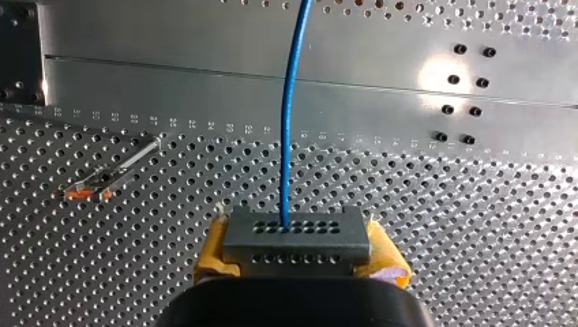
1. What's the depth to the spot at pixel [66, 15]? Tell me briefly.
The camera is 40.2 cm from the spot at pixel [66, 15].
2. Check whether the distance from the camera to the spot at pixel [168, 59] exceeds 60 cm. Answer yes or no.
no
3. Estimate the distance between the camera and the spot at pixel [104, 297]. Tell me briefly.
I'd estimate 50.3 cm.
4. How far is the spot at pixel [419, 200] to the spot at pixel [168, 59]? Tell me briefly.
It comes to 31.2 cm.
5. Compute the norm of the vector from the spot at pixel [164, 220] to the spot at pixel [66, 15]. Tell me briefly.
That's roughly 23.1 cm.
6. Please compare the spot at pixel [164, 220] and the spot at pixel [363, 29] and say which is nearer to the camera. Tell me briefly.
That's the spot at pixel [363, 29].
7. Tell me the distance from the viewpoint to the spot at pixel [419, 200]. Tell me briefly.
I'd estimate 46.9 cm.
